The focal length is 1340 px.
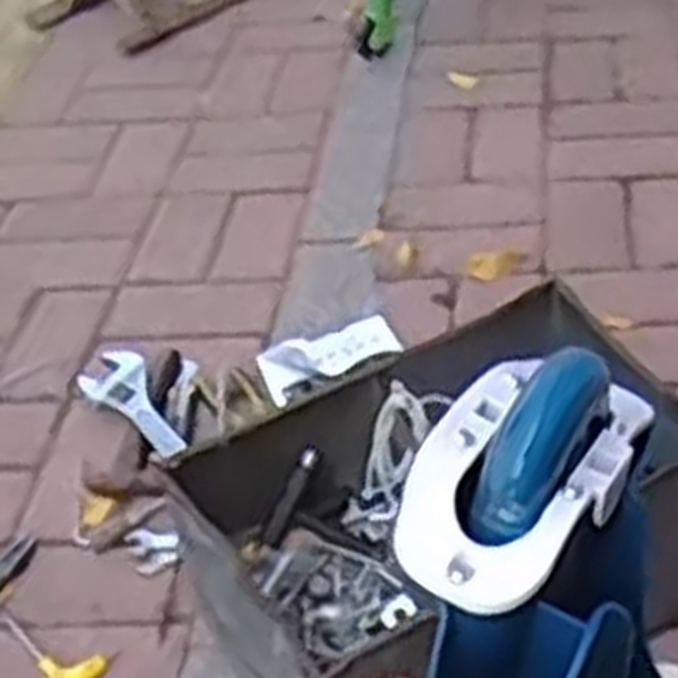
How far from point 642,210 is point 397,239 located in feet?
0.97

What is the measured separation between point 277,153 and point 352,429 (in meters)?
0.68

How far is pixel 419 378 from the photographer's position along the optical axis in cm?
121.4

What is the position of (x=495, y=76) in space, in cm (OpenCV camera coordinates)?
(21.4, -36.2, 181.2)

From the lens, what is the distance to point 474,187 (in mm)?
1644

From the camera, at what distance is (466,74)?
182.6 centimetres

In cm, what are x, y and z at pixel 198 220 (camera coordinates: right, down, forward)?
(-17.1, -14.6, 166.1)

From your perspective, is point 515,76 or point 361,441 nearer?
point 361,441

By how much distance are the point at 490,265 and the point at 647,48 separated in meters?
0.57

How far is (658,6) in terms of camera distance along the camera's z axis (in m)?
1.96

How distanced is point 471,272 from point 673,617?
52.8cm

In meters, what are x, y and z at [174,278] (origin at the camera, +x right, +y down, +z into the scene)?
(-0.189, -0.071, 1.579)

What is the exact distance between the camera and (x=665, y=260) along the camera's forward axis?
4.819 feet

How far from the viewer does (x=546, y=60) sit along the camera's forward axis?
1.83 metres

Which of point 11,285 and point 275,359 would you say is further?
point 11,285

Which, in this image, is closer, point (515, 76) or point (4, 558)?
point (4, 558)

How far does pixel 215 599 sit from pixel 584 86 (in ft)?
3.27

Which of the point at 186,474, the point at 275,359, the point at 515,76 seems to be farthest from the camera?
the point at 515,76

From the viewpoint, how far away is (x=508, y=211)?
158.0 cm

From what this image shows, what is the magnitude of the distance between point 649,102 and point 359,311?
57.7 centimetres

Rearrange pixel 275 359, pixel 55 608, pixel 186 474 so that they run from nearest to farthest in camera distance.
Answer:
pixel 186 474 < pixel 55 608 < pixel 275 359

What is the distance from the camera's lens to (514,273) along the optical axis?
150.2 cm

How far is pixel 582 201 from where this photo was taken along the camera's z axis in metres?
1.55
